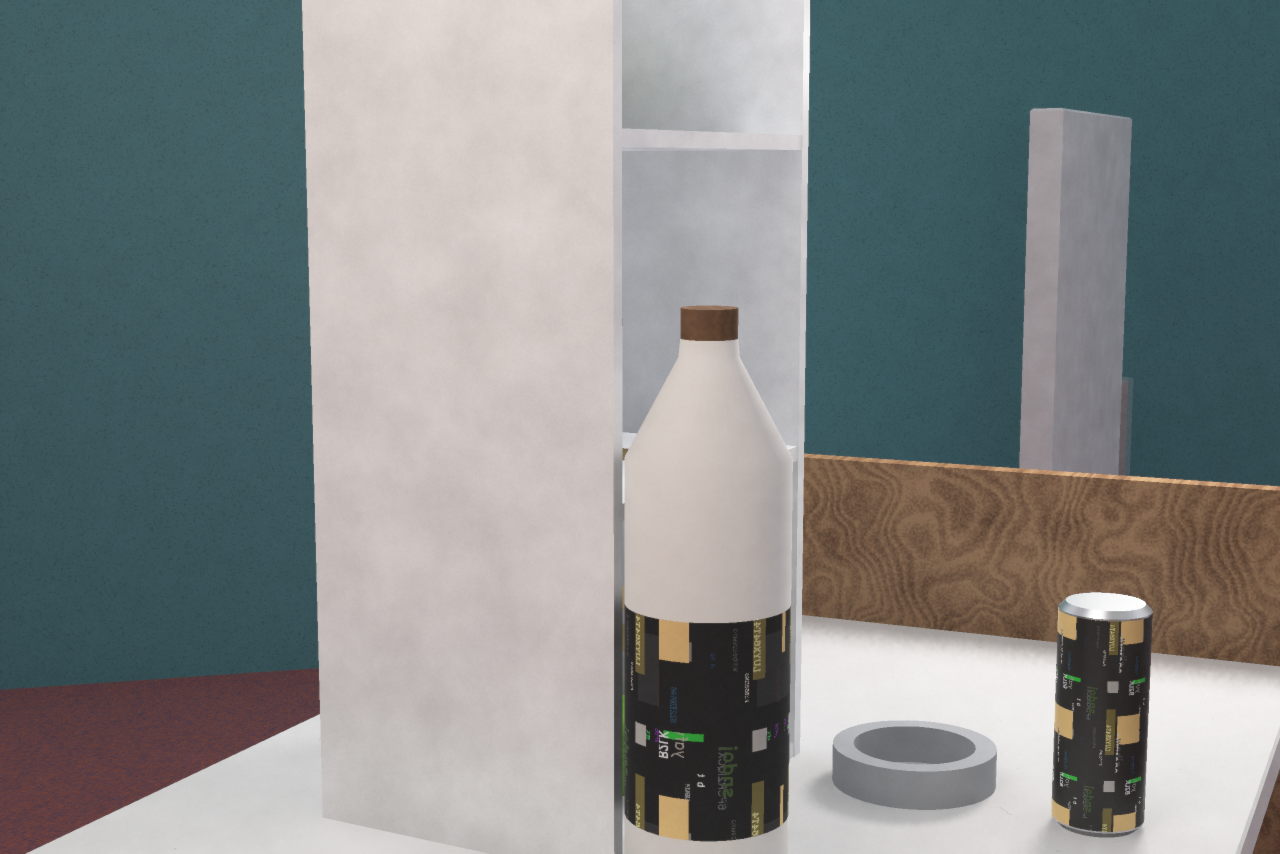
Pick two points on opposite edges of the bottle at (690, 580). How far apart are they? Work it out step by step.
Physical size ≈ 8.5 cm
Endpoints: (625, 580), (790, 580)
Size in pixels = 790 − 625 = 165 px
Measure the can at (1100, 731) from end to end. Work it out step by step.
Physical size ≈ 13.9 cm
Endpoints: (1096, 836), (1106, 593)
Size in pixels = √((1106 − 1096)² + (836 − 593)²) = 243 px
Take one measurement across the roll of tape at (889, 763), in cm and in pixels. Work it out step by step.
Physical size ≈ 10.0 cm
Endpoints: (832, 761), (996, 768)
Size in pixels = √((996 − 832)² + (768 − 761)²) = 164 px
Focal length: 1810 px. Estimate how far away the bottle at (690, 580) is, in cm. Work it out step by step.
Distance from the camera = focal length × physical size / size in pixels = 1810 × 8.5 / 165 = 93.2 cm
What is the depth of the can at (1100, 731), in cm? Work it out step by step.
Distance from the camera = focal length × physical size / size in pixels = 1810 × 13.9 / 243 = 103.5 cm
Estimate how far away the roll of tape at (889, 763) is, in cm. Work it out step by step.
Distance from the camera = focal length × physical size / size in pixels = 1810 × 10.0 / 164 = 110.4 cm
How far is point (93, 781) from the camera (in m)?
3.15
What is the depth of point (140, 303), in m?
3.67
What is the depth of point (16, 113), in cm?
355.8
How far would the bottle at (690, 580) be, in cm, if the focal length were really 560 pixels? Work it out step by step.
Distance from the camera = focal length × physical size / size in pixels = 560 × 8.5 / 165 = 28.8 cm
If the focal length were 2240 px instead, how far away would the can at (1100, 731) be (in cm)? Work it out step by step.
Distance from the camera = focal length × physical size / size in pixels = 2240 × 13.9 / 243 = 128.1 cm
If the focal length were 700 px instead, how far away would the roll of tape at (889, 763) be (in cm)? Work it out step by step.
Distance from the camera = focal length × physical size / size in pixels = 700 × 10.0 / 164 = 42.7 cm
